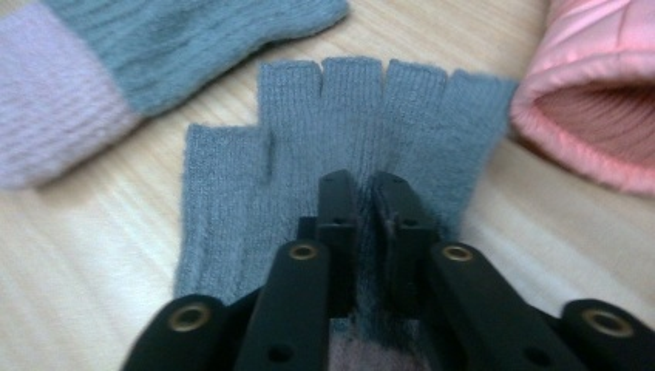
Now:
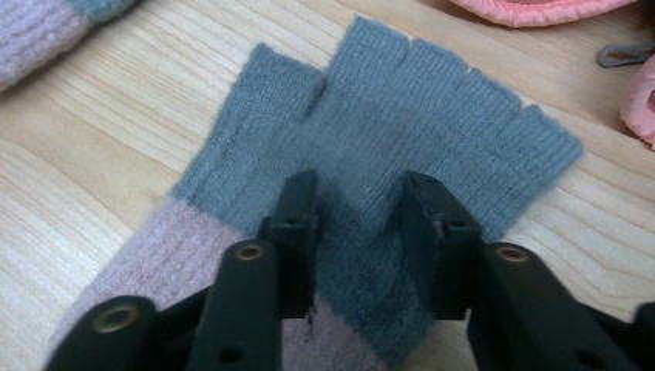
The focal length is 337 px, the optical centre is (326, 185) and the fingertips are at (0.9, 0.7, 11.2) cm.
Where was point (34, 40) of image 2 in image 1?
[83, 137]
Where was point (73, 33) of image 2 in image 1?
[123, 128]
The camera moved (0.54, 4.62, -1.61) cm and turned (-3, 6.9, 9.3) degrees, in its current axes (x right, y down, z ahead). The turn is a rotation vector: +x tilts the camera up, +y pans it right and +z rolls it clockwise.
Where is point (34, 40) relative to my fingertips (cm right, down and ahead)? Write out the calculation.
Match in image 1: (83, 137)
Lens distortion: small
With the camera's turn undone = (83, 137) rotated by (3, -6.9, -9.3) degrees = (7, 161)
Parallax in y = 161 - 40 = 121 px
Pixels from centre = 161 - 185 = -24 px
Depth = (focal length · move down - pixels from centre · move ahead) / parallax = (337 · 4.62 - (-24) · (-1.61)) / 121 = (1556.94 - 38.64) / 121 = 1518.3 / 121 = 12.5 cm
Right of the camera = (x - centre x) · depth / focal length = (34 - 326) · 12.5 / 337 = -10.8 cm
Down from the camera = (y - centre y) · depth / focal length = (40 - 185) · 12.5 / 337 = -5.4 cm
Offset = (right, down, depth) - fingertips = (-10.8, -5.4, 12.5) - (0.9, 0.7, 11.2) = (-11.7, -6.1, 1.3) cm
Between the fingers? no
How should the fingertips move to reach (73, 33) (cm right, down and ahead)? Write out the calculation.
Match in image 1: (123, 128)
Lens distortion: small
With the camera's turn undone = (123, 128) rotated by (3, -6.9, -9.3) degrees = (52, 144)
Parallax in y = 144 - 33 = 111 px
Pixels from centre = 144 - 185 = -41 px
Depth = (focal length · move down - pixels from centre · move ahead) / parallax = (337 · 4.62 - (-41) · (-1.61)) / 111 = (1556.94 - 66.01) / 111 = 1490.93 / 111 = 13.4 cm
Right of the camera ≈ -10.2 cm
Down from the camera ≈ -6.1 cm
Offset = (right, down, depth) - fingertips = (-10.2, -6.1, 13.4) - (0.9, 0.7, 11.2) = (-11.1, -6.8, 2.2) cm
Between the fingers? no
